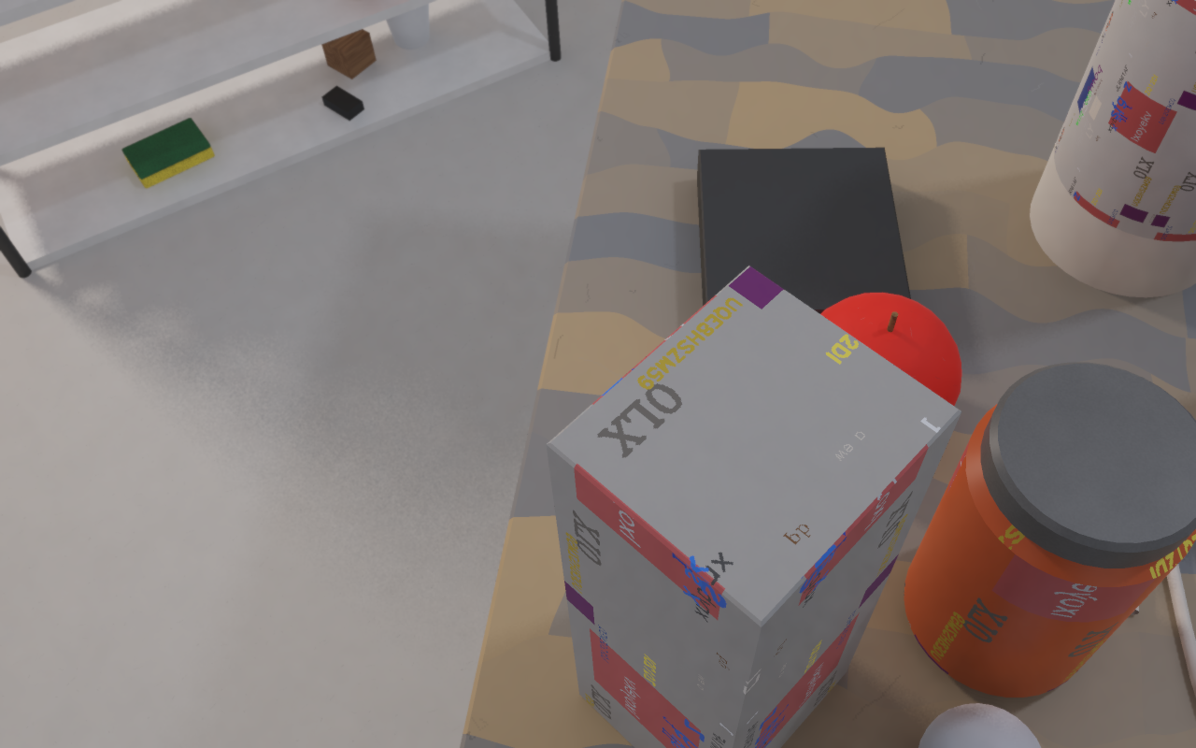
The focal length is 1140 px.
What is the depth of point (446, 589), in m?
1.234
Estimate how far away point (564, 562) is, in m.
0.333
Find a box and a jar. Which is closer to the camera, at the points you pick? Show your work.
Box: at (800, 222), depth ~ 53.6 cm
Jar: at (1053, 527), depth ~ 33.0 cm
Depths: 33.0 < 53.6
Closer: jar
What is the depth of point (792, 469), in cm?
27.1
